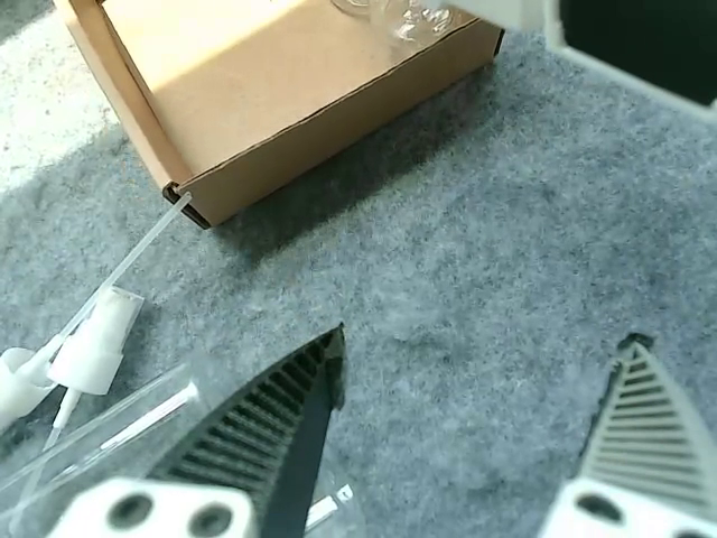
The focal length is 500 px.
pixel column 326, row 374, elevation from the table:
78mm
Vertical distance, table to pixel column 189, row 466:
113mm
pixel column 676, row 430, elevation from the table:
104mm
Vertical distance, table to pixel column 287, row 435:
102mm
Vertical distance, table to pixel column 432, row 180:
0mm
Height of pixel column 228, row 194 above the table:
23mm
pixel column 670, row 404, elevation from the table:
98mm
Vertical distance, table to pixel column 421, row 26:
0mm
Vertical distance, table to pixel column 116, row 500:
122mm
